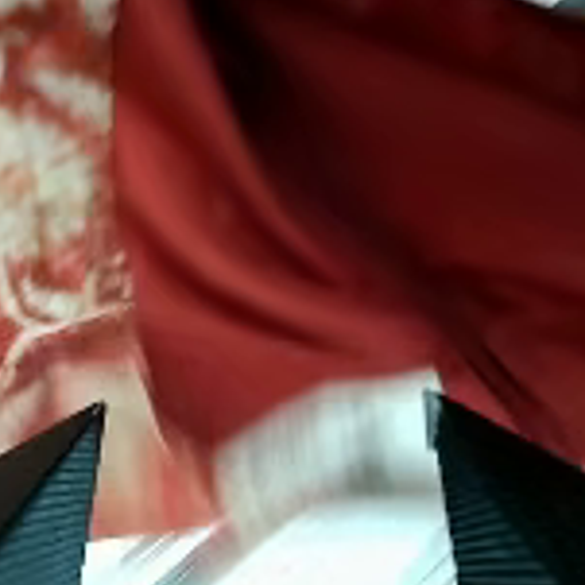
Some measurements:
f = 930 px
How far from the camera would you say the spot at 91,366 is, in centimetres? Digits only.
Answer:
28.7
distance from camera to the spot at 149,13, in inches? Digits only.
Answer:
10.8
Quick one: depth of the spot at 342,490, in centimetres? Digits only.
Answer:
35.8
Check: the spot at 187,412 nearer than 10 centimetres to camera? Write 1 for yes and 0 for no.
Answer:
0
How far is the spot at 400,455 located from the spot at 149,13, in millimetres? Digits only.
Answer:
198
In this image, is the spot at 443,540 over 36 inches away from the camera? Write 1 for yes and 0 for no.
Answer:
0
